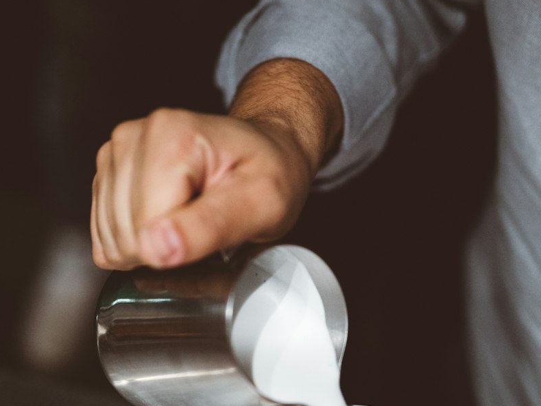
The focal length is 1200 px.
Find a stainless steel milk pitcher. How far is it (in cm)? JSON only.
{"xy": [197, 328], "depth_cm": 46.7}
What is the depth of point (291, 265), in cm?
50.3
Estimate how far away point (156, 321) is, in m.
0.475
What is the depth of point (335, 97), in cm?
63.8
